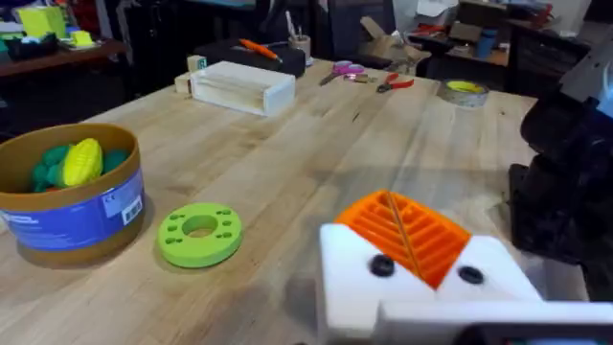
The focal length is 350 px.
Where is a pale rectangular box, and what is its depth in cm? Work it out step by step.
Pixel: (239, 88)
Edge pixels: (190, 77), (293, 98)
Apparent span = √((293 - 190)² + (98 - 77)²) = 105 px
Physical span ≈ 21.4 cm
Distance from the camera = focal length · physical span / apparent span = 350 · 21.4 / 105 = 71.3 cm
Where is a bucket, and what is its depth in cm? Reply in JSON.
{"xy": [72, 192], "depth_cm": 30.1}
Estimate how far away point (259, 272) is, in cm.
35.7
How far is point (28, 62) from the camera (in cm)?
121.0
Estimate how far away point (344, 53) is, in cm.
143.9
